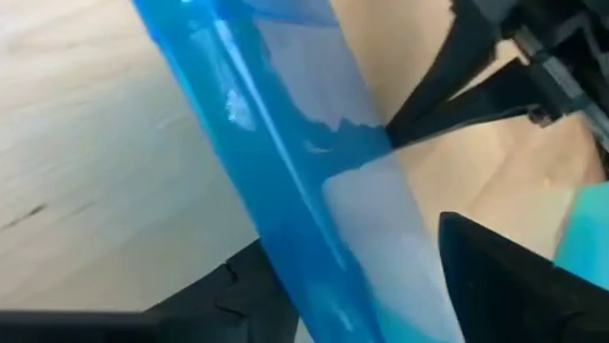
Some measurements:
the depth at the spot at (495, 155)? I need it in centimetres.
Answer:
29.2
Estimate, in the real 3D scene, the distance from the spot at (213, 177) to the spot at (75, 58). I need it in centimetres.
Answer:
5.7
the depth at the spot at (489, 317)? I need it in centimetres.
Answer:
7.6
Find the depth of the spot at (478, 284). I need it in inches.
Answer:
3.2
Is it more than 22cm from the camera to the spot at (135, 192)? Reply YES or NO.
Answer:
NO
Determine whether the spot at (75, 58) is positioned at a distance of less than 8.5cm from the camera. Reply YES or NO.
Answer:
NO
